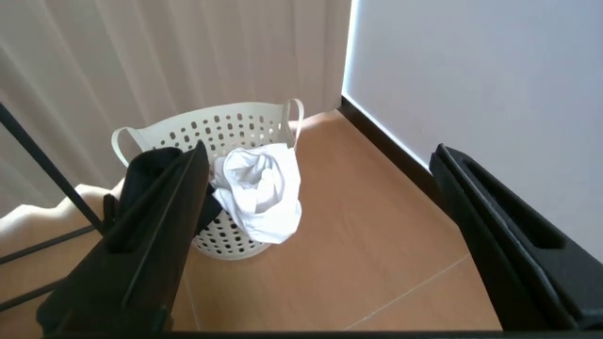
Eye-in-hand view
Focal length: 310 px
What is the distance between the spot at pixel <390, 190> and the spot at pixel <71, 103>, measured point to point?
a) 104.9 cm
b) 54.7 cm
a

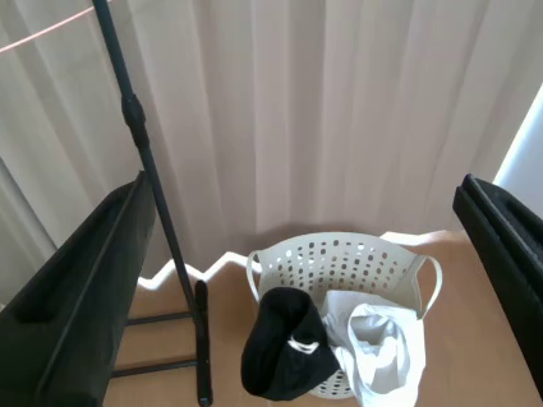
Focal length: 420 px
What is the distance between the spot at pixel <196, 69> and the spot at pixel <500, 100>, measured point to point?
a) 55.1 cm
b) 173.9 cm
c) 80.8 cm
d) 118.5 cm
c

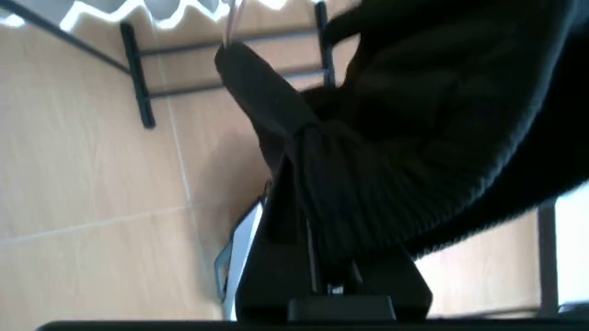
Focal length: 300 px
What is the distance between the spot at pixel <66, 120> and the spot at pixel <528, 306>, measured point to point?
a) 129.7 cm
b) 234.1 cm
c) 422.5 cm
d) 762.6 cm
b

